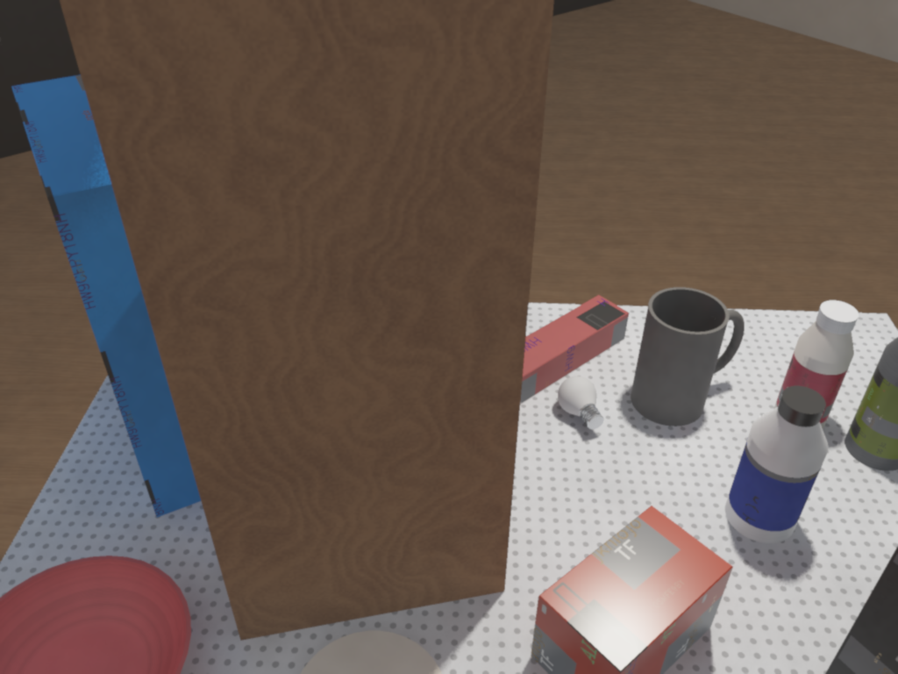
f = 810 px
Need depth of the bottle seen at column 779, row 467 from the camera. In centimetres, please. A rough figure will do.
59 cm
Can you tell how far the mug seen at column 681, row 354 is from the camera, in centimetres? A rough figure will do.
69 cm
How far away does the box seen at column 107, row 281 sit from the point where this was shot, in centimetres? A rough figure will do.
52 cm
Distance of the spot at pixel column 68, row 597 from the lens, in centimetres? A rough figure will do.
58 cm
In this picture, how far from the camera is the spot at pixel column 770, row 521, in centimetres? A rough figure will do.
63 cm
